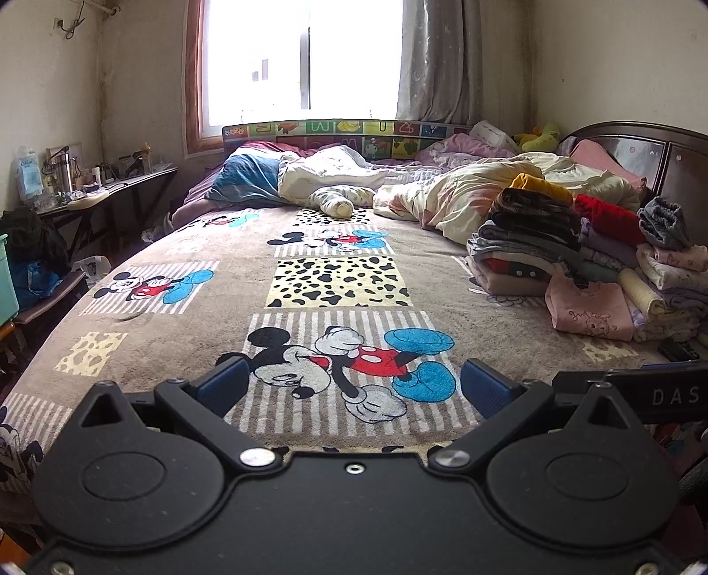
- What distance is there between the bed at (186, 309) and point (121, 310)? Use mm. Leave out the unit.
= 180
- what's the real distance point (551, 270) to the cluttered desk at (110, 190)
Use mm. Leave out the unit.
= 1715
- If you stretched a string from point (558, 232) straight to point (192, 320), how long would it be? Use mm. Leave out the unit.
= 828
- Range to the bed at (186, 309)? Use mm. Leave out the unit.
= 641
